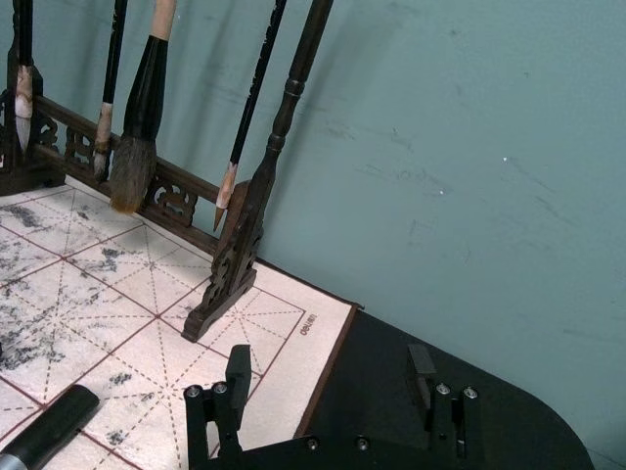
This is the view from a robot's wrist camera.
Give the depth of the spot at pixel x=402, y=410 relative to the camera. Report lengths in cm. 31.1 centimetres
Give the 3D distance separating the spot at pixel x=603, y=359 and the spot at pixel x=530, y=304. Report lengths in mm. 91 millimetres
